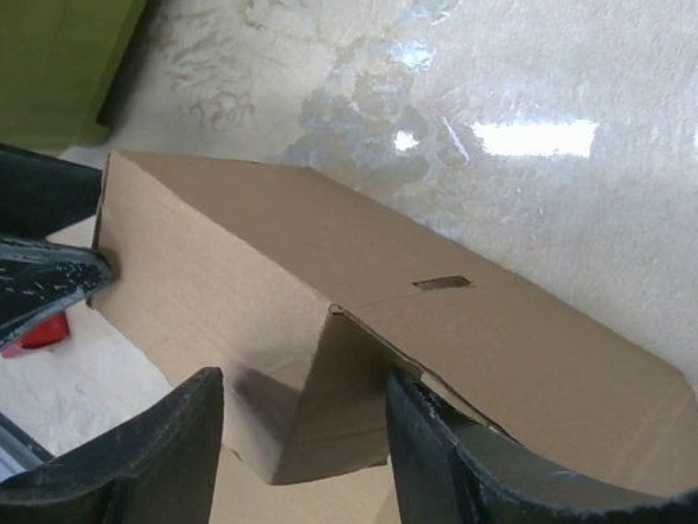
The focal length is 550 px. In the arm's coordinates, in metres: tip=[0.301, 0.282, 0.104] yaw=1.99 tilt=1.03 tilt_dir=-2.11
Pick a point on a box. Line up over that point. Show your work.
Box: at (266, 273)
Where the gripper would land: (302, 378)
Error right in the picture: about 0.003 m
Error up in the picture: about 0.029 m
Picture right, in the arm's axes = (cos(yaw), sin(yaw)) = (cos(1.99), sin(1.99)) = (-0.407, 0.913)
Picture up, in the arm's axes = (-sin(yaw), cos(yaw)) = (-0.913, -0.407)
Move = error right * picture right + error up * picture up = 0.003 * (-0.407, 0.913) + 0.029 * (-0.913, -0.407) = (-0.028, -0.009) m
New position = tip + move = (0.301, 0.282) + (-0.028, -0.009) = (0.273, 0.273) m
Distance to move = sqrt((-0.028)^2 + (-0.009)^2) = 0.029 m
Lined up already (within 0.02 m)? 0.029 >= 0.02, so no
